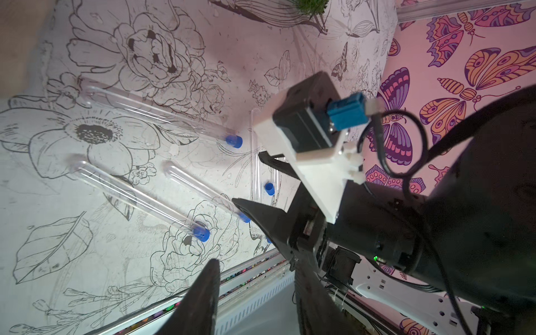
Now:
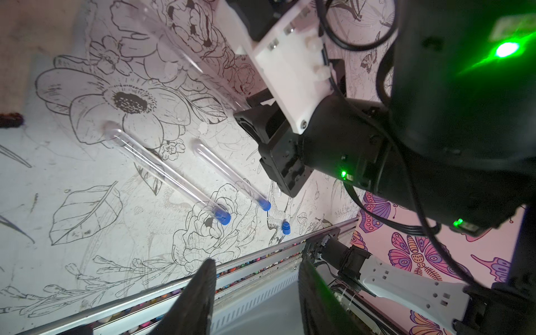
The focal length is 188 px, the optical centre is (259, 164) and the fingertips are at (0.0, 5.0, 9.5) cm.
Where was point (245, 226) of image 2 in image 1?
[227, 239]
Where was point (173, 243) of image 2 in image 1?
[150, 266]
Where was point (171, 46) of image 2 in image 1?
[134, 76]
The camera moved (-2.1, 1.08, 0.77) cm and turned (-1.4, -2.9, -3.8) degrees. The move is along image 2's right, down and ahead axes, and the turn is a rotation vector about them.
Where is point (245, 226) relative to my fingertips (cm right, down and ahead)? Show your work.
In image 1: (227, 239)
Lens distortion: small
With the camera's turn undone = (227, 239) rotated by (1.4, 2.9, 3.8) degrees = (232, 231)
Parallax in x = 232 - 245 = -13 px
Pixels from centre = 232 - 259 = -27 px
Depth = (focal length · move right - pixels from centre · move ahead) / parallax = (188 · (-2.1) - (-27) · 0.77) / (-13) = (-394.8 - (-20.79)) / (-13) = -374.01 / (-13) = 28.8 cm
Right of the camera ≈ -2.1 cm
Down from the camera ≈ 8.9 cm
From the fingertips = (right, down, depth) - fingertips = (-2.1, 8.9, 28.8) - (0.0, 5.0, 9.5) = (-2.1, 3.9, 19.3) cm
Between the fingers? no
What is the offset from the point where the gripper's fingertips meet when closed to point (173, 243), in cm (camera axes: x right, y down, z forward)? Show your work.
In image 1: (150, 266)
Lens distortion: small
With the camera's turn undone = (150, 266) rotated by (1.4, 2.9, 3.8) degrees = (158, 251)
Parallax in x = 158 - 173 = -15 px
Pixels from centre = 158 - 259 = -101 px
Depth = (focal length · move right - pixels from centre · move ahead) / parallax = (188 · (-2.1) - (-101) · 0.77) / (-15) = (-394.8 - (-77.77)) / (-15) = -317.03 / (-15) = 21.1 cm
Right of the camera ≈ -9.6 cm
Down from the camera ≈ 8.3 cm
From the fingertips = (right, down, depth) - fingertips = (-9.6, 8.3, 21.1) - (0.0, 5.0, 9.5) = (-9.6, 3.3, 11.6) cm
Between the fingers? no
